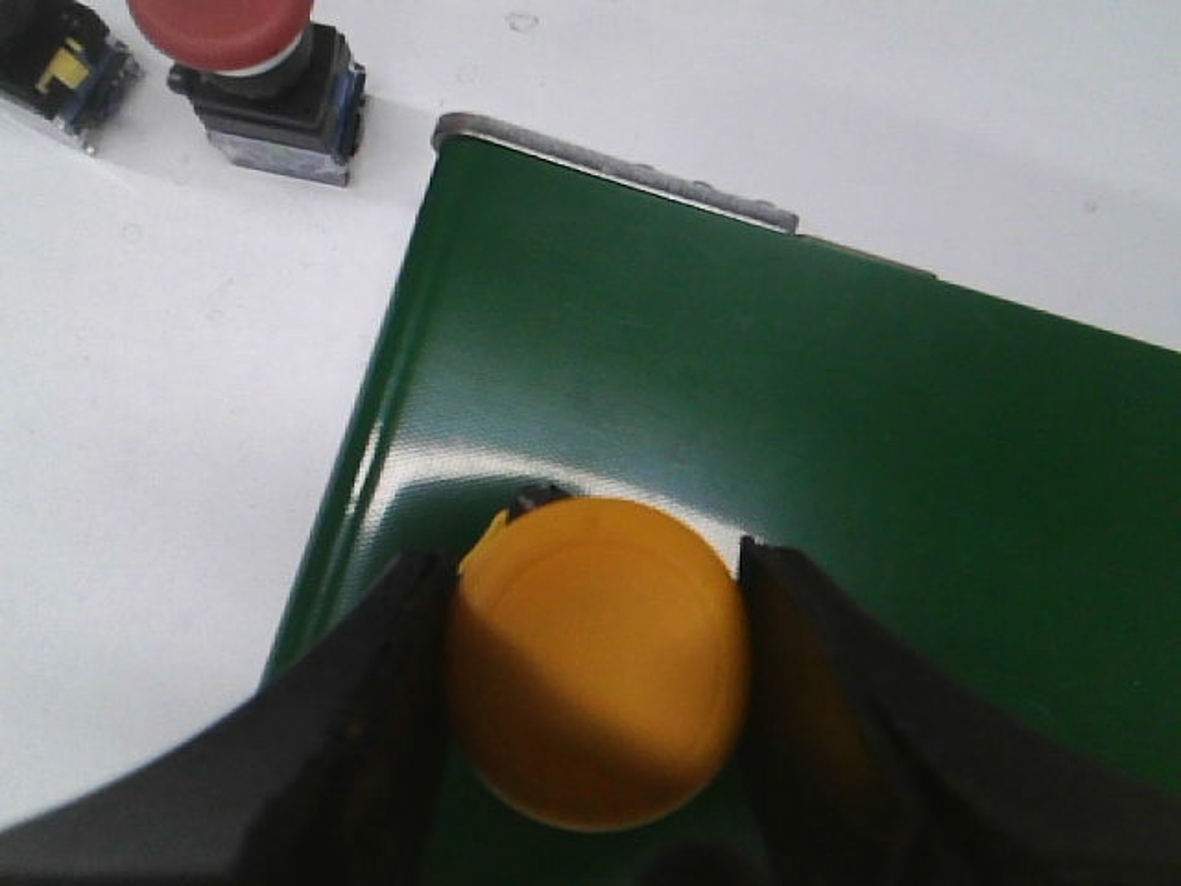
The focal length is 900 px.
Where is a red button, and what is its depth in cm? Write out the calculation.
Location: (211, 35)
Edge pixels: (146, 35), (298, 35)
Apparent size = 298 − 146 = 152 px
True size ≈ 3.0 cm
Depth = focal length × true size / apparent size = 900 × 3.0 / 152 = 17.8 cm
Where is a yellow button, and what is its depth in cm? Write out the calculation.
Location: (600, 656)
Edge pixels: (597, 499), (597, 829)
Apparent size = 829 − 499 = 330 px
True size ≈ 3.9 cm
Depth = focal length × true size / apparent size = 900 × 3.9 / 330 = 10.6 cm
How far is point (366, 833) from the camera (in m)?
0.082
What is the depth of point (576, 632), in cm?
10.9
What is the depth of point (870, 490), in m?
0.189
